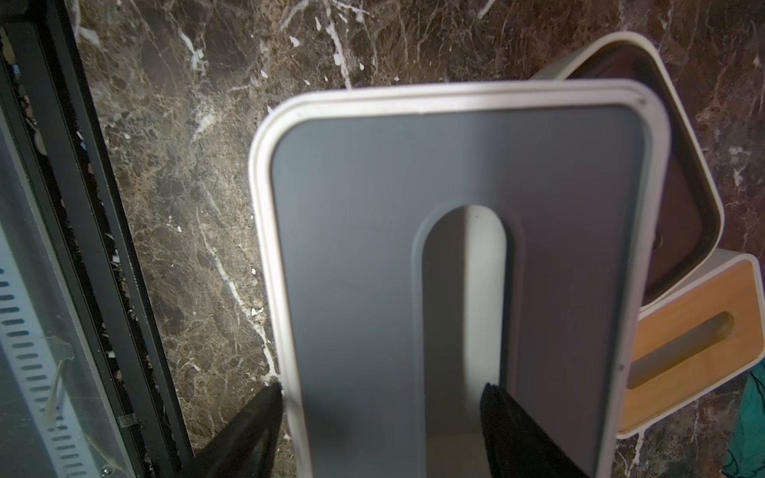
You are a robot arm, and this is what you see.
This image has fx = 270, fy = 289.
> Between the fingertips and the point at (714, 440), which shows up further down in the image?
the point at (714, 440)
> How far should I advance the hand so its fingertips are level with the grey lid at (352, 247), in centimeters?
0.7 centimeters
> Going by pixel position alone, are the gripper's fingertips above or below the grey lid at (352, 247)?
below
